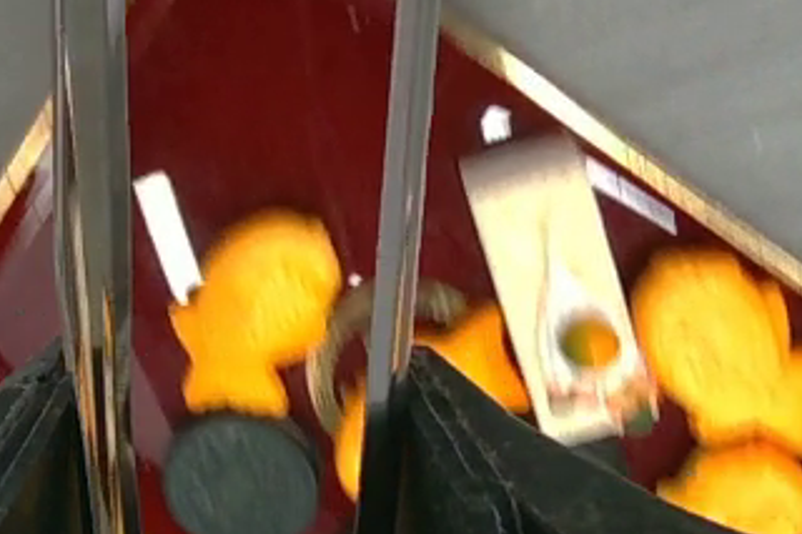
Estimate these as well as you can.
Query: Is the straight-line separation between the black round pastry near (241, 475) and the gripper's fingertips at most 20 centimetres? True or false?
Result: true
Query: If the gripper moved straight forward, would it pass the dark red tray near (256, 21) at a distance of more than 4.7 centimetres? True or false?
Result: false
